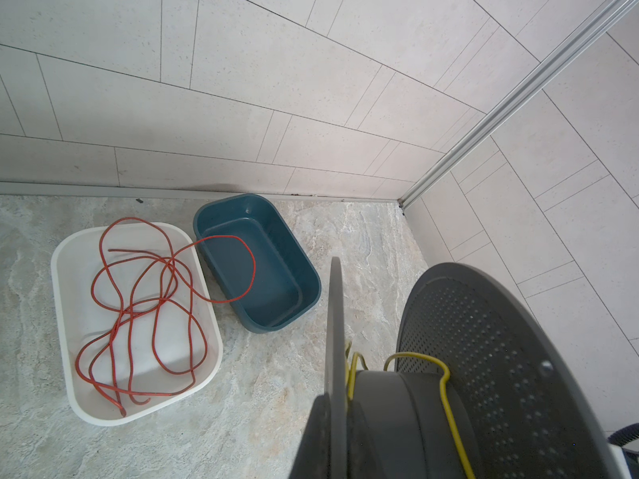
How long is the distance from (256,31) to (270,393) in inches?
20.08

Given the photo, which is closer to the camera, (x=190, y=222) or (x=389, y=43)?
(x=389, y=43)

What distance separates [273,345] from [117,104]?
422 millimetres

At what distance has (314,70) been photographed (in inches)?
18.09

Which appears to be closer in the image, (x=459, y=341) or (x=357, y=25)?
(x=459, y=341)

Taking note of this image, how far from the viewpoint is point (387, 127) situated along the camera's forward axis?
0.629m

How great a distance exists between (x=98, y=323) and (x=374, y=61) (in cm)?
57.6

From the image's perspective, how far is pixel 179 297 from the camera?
0.445m

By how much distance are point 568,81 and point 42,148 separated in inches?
39.27

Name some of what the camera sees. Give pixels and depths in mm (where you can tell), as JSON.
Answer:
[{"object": "tangled red cord", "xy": [138, 298]}, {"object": "blue tub", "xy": [305, 282], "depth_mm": 541}, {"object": "thin yellow cable", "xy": [443, 385]}, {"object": "white tray", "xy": [64, 290], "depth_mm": 348}]

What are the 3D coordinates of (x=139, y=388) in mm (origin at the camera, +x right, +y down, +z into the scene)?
(-245, 191, 366)

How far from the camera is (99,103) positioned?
397 mm

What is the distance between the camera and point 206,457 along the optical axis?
36.4cm

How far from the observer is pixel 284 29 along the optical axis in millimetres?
395

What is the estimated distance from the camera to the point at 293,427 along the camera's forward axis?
431 mm

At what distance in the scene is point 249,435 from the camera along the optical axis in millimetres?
398

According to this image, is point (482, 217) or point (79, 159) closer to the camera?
point (79, 159)

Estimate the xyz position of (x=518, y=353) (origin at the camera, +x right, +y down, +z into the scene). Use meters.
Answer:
(0.068, 0.036, 0.086)
